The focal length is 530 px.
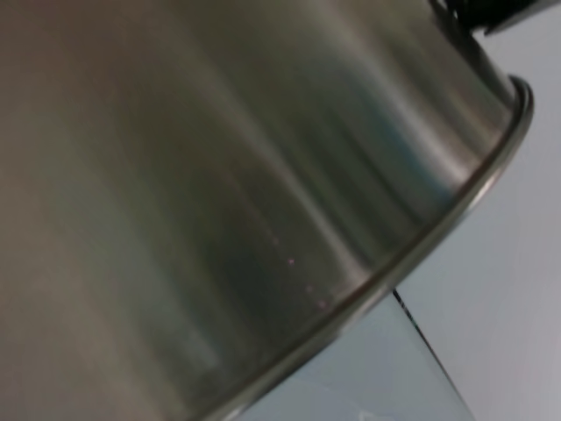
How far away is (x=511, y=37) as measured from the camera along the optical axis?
2.105 ft

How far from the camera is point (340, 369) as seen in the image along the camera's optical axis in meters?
0.70

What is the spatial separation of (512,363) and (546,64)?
397 mm

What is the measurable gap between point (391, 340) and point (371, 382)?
83 millimetres

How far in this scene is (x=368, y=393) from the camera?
72.0cm

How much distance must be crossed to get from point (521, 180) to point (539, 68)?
13.7cm

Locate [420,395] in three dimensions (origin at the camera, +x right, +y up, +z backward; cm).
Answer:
(19.6, -26.8, -78.3)

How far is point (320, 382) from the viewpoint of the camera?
66.2 centimetres

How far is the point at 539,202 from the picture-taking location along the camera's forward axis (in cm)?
67.9

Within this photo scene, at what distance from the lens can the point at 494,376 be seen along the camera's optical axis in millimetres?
753

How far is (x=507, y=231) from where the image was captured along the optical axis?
0.70 meters

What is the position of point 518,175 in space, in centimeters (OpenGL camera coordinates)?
(29.4, 4.5, -67.8)

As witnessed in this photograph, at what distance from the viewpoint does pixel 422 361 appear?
0.79 m

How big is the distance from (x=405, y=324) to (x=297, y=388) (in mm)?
232

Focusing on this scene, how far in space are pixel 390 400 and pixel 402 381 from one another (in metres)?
0.04

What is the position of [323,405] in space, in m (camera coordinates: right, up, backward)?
(0.044, -0.236, -0.650)

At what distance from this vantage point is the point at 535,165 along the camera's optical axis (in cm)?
67.1

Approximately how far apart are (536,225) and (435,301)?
0.17 meters
